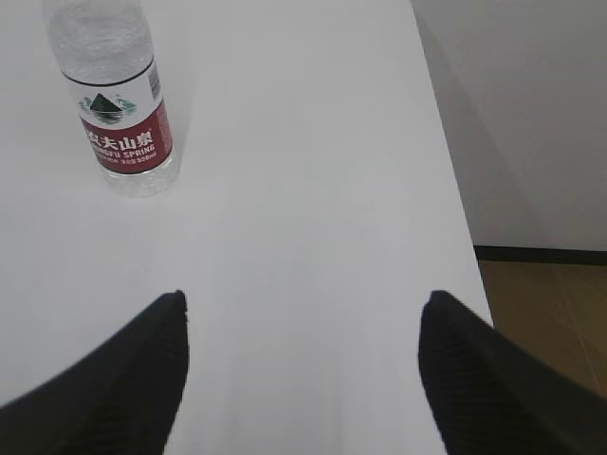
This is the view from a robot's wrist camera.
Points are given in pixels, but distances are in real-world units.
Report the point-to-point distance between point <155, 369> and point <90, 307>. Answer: Close to 11.3 inches.
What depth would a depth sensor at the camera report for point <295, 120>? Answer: 19.2 inches from the camera.
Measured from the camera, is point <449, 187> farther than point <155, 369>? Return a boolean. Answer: True
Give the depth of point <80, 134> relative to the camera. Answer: Somewhere near 17.7 inches.
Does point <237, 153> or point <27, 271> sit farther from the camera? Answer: The more distant is point <237, 153>.
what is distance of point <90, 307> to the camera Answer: Point <90, 307> sits about 13.7 inches away.
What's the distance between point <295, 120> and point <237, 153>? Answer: Around 3.0 inches, point to point.
